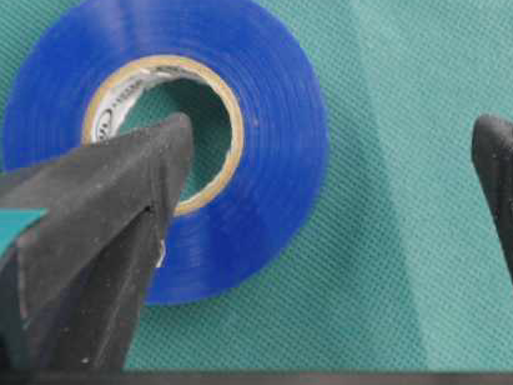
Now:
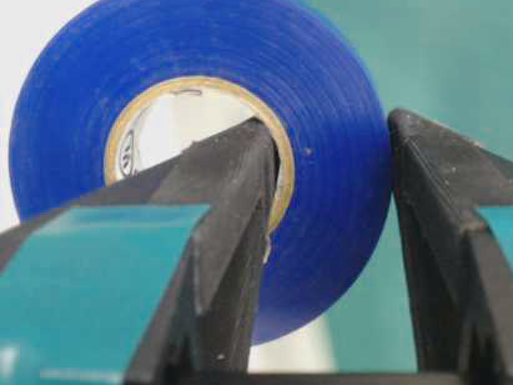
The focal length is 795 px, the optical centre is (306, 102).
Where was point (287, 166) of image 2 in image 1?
moved
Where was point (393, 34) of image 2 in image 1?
out of view
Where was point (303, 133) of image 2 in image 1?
moved
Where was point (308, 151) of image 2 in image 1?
moved
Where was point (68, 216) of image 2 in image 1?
on the gripper
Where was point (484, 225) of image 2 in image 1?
on the gripper
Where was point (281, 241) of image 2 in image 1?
moved
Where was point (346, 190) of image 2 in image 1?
moved
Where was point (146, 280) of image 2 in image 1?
on the gripper
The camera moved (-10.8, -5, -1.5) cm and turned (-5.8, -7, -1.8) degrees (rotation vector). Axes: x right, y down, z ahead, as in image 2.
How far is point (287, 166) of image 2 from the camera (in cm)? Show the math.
In image 1: it moved, so can't triangulate
Estimated depth ≈ 14.3 cm
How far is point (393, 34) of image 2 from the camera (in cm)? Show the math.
In image 1: out of view, so can't triangulate
Estimated depth ≈ 22.7 cm
